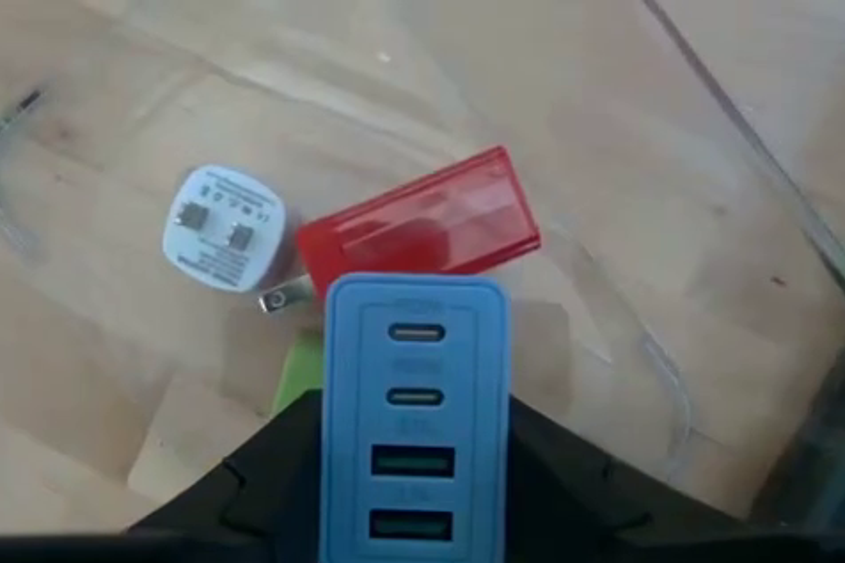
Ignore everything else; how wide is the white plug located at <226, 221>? 0.030 m
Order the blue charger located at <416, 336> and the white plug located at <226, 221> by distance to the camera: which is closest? the blue charger
